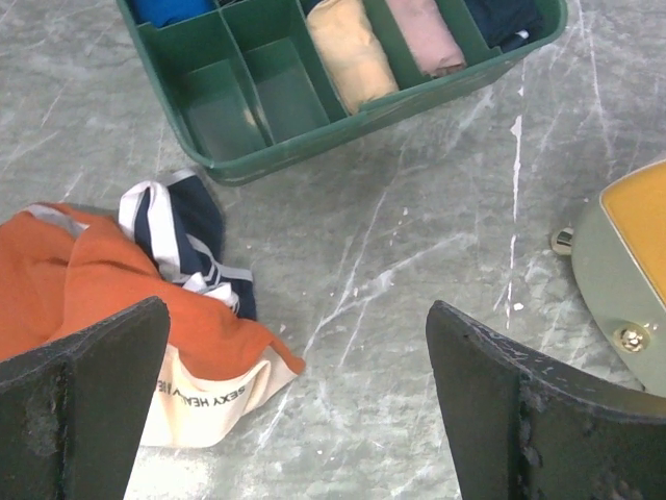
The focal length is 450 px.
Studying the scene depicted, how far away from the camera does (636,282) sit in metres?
0.322

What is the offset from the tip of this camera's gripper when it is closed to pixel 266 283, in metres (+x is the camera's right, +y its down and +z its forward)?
(-0.042, 0.009, 0.218)

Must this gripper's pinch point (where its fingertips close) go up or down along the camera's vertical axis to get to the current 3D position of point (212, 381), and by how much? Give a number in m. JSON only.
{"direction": "down", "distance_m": 0.066}

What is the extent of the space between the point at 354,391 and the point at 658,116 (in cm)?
39.5

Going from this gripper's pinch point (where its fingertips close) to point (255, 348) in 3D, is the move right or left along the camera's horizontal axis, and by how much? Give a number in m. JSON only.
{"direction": "left", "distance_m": 0.039}

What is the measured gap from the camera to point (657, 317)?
321mm

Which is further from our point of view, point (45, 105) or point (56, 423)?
point (45, 105)

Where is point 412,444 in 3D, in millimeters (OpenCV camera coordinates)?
(65, 159, 368)

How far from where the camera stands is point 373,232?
15.23 inches

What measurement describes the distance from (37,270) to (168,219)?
0.360ft

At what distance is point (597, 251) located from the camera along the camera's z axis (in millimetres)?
340

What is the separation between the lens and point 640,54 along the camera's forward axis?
45.4cm

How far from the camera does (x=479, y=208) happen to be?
40.5 cm

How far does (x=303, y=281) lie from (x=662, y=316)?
25.9cm

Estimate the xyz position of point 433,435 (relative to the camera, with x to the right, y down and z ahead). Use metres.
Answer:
(0.082, 0.153, 0.371)

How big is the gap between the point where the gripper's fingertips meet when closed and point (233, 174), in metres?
0.199

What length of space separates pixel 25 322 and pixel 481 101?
0.425 m

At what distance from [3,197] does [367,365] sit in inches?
12.71

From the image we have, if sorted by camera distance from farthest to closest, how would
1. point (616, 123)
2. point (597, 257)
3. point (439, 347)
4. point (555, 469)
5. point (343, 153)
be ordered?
point (616, 123) > point (343, 153) > point (597, 257) > point (439, 347) > point (555, 469)

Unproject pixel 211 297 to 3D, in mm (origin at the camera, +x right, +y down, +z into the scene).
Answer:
(-79, 31, 289)

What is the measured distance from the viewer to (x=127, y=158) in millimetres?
363

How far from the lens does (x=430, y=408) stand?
37.4 cm

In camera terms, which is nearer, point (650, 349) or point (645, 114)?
point (650, 349)

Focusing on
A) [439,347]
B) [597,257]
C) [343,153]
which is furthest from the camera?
[343,153]

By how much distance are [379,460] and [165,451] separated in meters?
0.168

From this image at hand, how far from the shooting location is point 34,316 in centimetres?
32.2

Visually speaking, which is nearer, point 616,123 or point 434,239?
point 434,239
